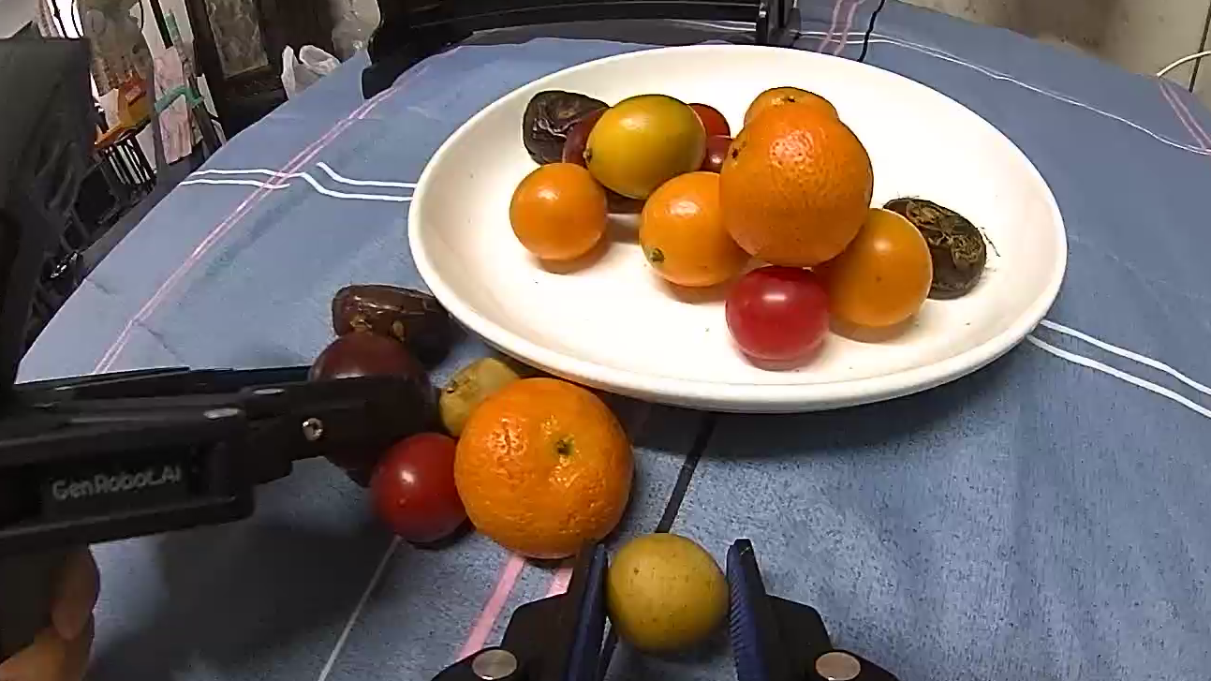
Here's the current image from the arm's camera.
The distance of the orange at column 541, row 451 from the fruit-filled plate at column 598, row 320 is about 0.073 metres.
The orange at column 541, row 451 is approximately 0.042 metres in width.
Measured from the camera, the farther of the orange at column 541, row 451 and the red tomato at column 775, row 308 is the red tomato.
